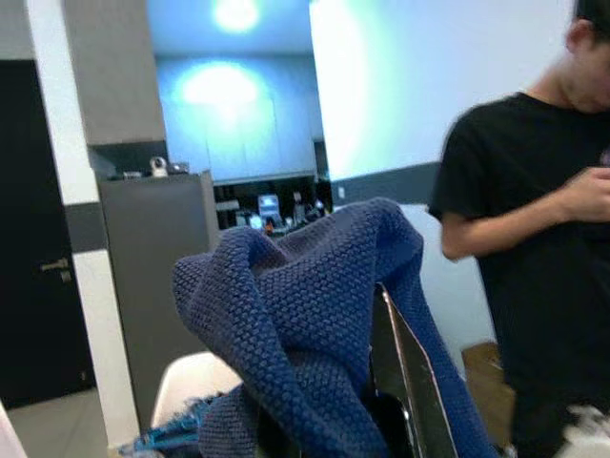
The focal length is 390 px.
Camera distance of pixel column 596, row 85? Around 71.8 cm.
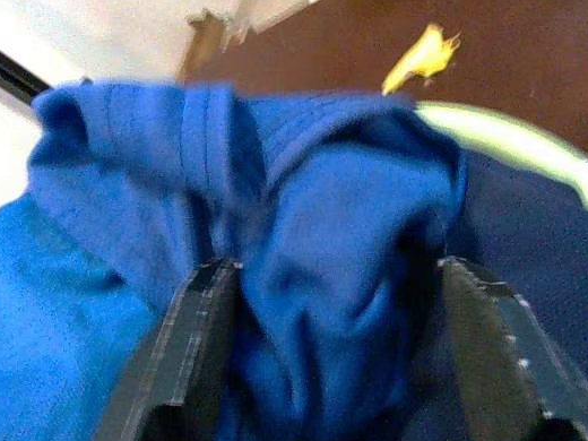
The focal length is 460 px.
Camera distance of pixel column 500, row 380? Around 8.0 cm.
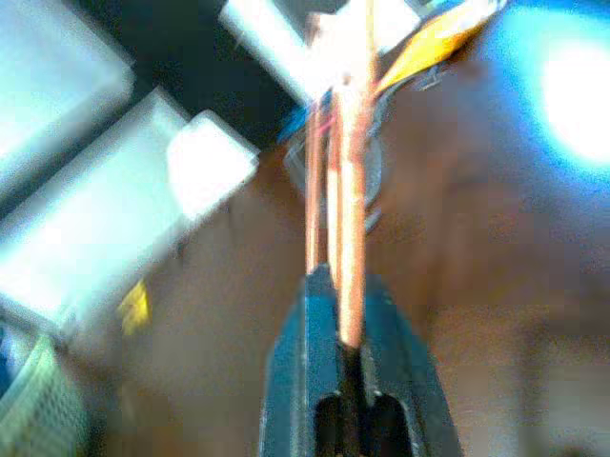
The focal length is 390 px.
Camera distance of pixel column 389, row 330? Around 7.7 cm.
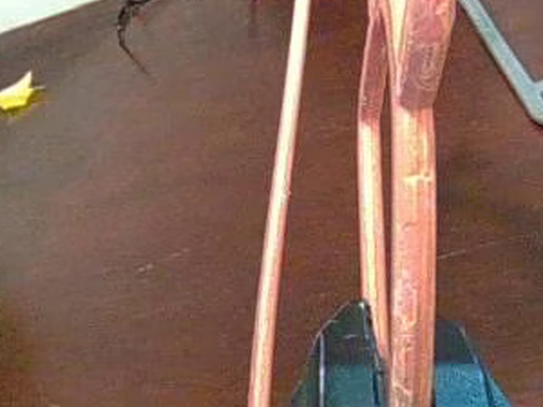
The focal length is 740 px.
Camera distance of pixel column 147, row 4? Around 68.9 cm.
